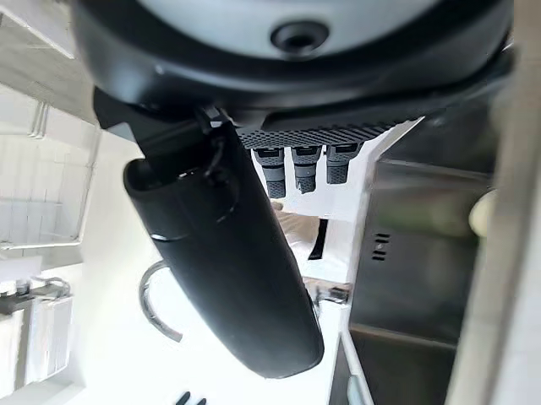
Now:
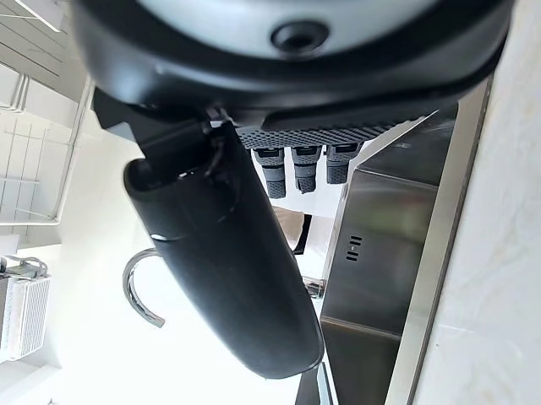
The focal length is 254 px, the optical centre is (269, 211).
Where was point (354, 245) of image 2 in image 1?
[381, 244]
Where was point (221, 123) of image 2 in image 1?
on the gripper
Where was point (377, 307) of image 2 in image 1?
[411, 311]
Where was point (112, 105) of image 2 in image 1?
on the gripper
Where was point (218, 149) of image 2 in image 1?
on the gripper
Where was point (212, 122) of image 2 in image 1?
on the gripper
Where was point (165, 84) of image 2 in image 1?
on the gripper
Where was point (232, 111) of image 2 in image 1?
on the gripper
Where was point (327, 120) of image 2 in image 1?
on the gripper
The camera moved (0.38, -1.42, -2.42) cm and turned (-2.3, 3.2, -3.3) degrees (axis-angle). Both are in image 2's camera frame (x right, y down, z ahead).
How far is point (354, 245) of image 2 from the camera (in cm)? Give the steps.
In image 1: (381, 244)
Lens distortion: small
With the camera's turn undone = (381, 244) rotated by (2.3, -3.2, 3.3) degrees = (362, 239)
Disparity in x = 362 - 354 = 8 px, too small to triangulate
Depth ≈ 45.6 cm
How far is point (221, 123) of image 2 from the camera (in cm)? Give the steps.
In image 1: it moves with the camera, so can't triangulate
Depth ≈ 6.2 cm
